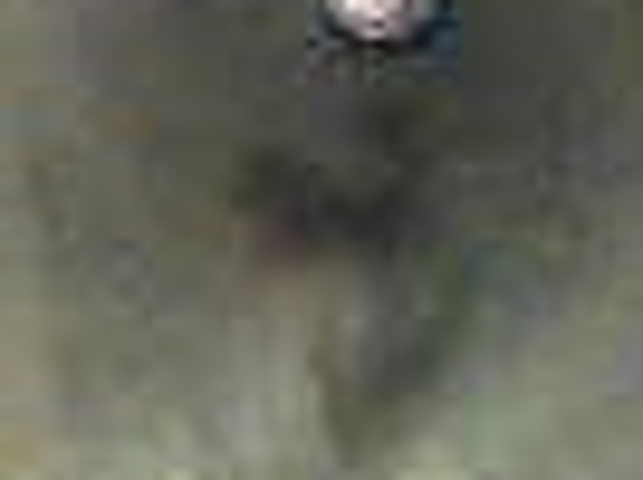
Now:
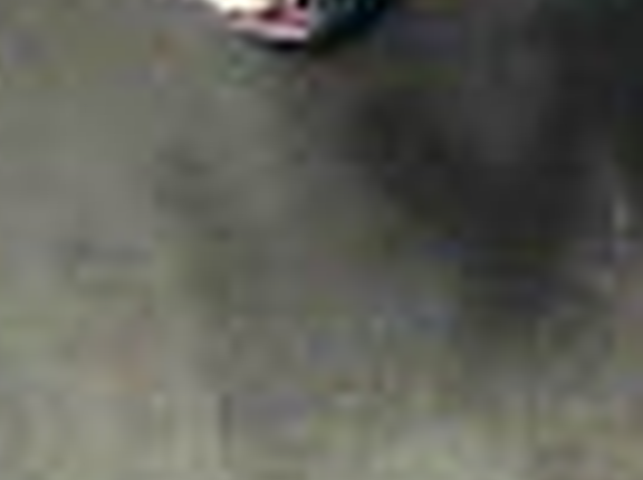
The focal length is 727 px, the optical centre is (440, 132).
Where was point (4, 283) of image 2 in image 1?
[65, 165]
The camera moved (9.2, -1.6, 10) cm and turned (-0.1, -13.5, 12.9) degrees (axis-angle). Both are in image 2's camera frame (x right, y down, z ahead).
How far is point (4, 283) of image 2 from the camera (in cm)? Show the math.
In image 1: (65, 165)
Lens distortion: too large to triangulate
Depth ≈ 28.5 cm
